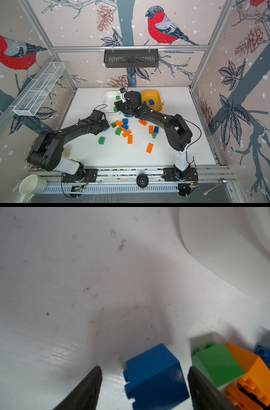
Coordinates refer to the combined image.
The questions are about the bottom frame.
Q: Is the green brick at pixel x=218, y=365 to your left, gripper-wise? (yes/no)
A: no
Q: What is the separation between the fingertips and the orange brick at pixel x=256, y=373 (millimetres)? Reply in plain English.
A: Right now, the orange brick at pixel x=256, y=373 is 106 mm from the gripper tips.
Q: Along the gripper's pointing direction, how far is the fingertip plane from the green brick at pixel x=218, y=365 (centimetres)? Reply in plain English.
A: Only counting the approach direction, the green brick at pixel x=218, y=365 is forward of the fingertip plane by 0.9 cm.
